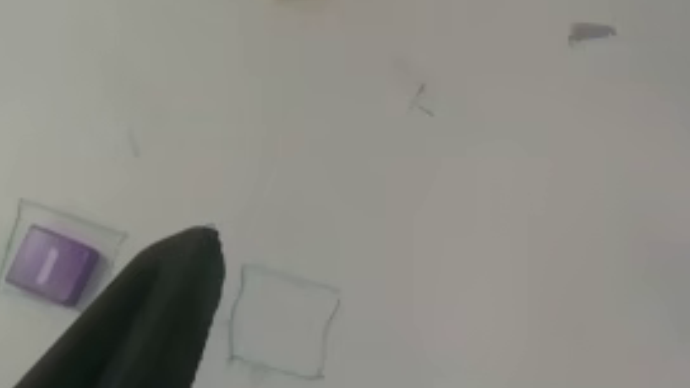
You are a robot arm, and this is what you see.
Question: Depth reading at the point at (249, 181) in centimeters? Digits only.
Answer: 43.6

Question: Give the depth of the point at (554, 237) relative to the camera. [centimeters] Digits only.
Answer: 43.6

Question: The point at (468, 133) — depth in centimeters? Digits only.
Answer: 44.8

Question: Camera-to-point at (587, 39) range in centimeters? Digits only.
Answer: 46.5

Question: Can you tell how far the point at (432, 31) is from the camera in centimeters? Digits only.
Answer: 46.2

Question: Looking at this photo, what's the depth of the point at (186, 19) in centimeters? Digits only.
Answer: 45.5

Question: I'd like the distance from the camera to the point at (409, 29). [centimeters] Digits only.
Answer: 46.1

